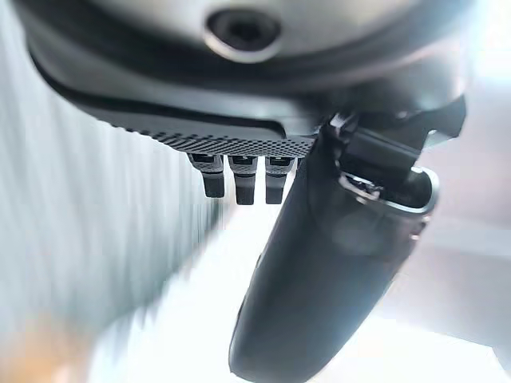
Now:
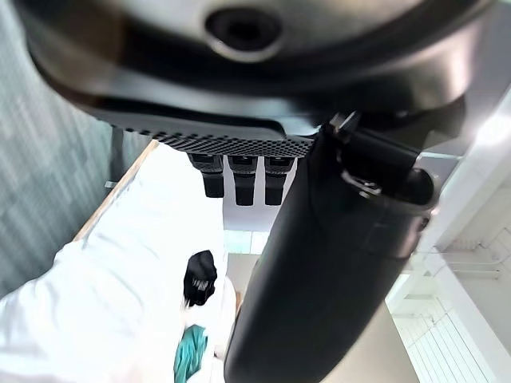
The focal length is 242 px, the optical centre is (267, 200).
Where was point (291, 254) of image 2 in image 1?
on the gripper
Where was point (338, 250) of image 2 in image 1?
on the gripper
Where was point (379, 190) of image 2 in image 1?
on the gripper
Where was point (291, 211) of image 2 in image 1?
on the gripper
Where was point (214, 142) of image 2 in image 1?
on the gripper
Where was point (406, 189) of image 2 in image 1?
on the gripper
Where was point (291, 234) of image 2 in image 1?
on the gripper
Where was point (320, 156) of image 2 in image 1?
on the gripper
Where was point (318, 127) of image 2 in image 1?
on the gripper
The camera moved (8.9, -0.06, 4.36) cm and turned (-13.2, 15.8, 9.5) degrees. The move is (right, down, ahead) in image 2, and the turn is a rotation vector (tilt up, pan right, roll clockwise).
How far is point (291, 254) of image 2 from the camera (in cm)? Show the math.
Same point in image 1: it moves with the camera, so can't triangulate
Depth by eye ≈ 7.0 cm
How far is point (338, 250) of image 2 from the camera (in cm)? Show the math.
Same point in image 1: it moves with the camera, so can't triangulate
Depth by eye ≈ 6.6 cm
